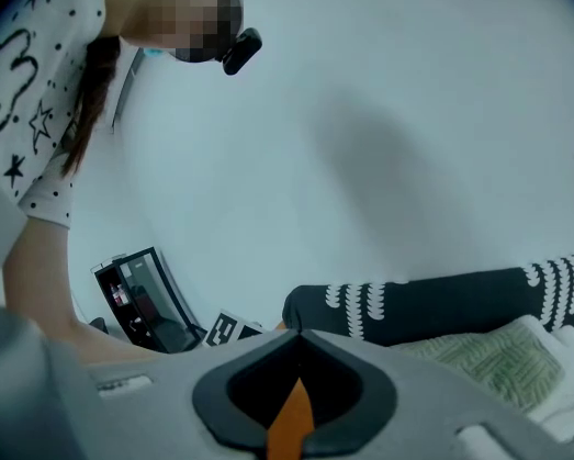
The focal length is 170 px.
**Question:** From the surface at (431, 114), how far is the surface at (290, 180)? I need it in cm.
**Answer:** It comes to 42.6 centimeters.

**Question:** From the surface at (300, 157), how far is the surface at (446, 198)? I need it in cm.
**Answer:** It comes to 41.0 centimeters.

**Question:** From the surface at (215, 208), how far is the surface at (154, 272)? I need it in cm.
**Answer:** It comes to 117.0 centimeters.

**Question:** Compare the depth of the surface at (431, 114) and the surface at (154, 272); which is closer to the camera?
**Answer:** It's the surface at (431, 114).

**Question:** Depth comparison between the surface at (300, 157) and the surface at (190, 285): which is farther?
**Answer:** The farther one is the surface at (190, 285).

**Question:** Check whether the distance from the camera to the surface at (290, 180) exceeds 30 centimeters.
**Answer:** Yes

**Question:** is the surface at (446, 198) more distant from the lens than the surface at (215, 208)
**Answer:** No

